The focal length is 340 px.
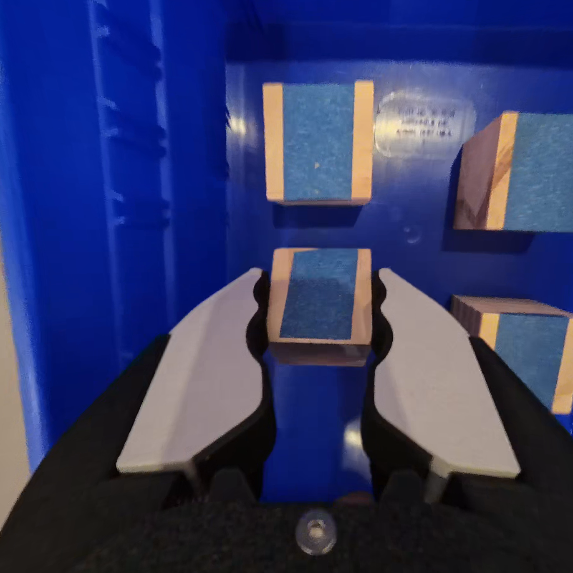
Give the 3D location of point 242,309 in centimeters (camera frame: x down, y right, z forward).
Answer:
(0.7, -1.3, 10.4)

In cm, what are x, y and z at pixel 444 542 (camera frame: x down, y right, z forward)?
(3.7, 2.3, 4.5)

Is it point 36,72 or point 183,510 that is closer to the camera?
point 183,510

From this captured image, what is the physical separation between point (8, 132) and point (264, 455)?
3.37 inches

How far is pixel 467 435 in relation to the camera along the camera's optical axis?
6.2cm

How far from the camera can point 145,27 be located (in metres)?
0.11

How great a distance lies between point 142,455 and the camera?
0.07 meters

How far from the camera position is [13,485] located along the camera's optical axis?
227mm

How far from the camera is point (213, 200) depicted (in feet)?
0.51

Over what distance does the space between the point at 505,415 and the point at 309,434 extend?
0.446 feet

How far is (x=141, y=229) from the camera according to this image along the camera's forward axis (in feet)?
0.37

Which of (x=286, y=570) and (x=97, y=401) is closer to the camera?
(x=286, y=570)

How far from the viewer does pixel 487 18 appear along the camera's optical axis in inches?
5.17

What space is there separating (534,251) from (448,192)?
4.9cm

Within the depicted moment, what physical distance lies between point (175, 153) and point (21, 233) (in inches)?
2.45

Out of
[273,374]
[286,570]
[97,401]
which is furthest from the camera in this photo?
[273,374]

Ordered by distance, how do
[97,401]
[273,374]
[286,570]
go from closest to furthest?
1. [286,570]
2. [97,401]
3. [273,374]

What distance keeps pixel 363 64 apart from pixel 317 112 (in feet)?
0.17

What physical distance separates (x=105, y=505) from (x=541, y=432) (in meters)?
0.08

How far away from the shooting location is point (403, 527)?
4.7 centimetres

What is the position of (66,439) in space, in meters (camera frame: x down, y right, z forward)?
(0.030, -0.042, 0.069)

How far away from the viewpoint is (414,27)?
0.14 m
